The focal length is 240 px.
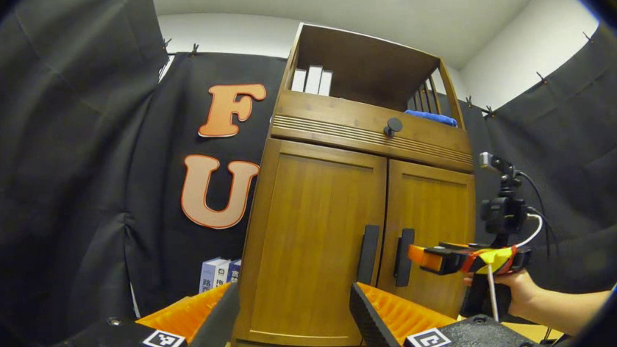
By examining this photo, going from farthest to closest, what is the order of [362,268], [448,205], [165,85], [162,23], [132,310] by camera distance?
1. [162,23]
2. [165,85]
3. [132,310]
4. [448,205]
5. [362,268]

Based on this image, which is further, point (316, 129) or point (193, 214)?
point (193, 214)

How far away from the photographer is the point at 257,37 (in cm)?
165.9

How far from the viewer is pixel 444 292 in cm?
44.1

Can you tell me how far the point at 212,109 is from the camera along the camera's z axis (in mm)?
951

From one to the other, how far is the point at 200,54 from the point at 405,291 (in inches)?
57.87

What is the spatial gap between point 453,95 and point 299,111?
0.532 metres

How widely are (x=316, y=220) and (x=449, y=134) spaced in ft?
1.487

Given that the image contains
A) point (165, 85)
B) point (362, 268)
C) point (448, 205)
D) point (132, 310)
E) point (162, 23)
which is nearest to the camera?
point (362, 268)

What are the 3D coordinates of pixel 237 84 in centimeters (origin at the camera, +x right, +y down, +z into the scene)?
(-33.0, -47.3, 99.6)

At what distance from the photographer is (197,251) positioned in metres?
0.840

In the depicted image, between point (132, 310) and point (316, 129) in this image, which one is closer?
point (316, 129)

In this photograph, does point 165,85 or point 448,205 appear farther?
point 165,85

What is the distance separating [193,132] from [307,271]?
82.0cm

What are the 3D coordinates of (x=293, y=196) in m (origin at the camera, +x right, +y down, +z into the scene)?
(-0.031, 0.053, 0.466)

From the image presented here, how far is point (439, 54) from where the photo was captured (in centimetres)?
204.6

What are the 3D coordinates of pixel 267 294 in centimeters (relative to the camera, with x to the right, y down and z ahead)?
(-7.8, 27.2, 40.4)

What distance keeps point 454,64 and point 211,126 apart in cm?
271.9

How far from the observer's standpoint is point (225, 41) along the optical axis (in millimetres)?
1623

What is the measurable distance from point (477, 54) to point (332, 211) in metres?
2.814

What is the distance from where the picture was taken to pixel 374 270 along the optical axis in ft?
1.407

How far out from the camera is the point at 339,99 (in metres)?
0.564

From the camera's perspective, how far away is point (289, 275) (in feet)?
1.379
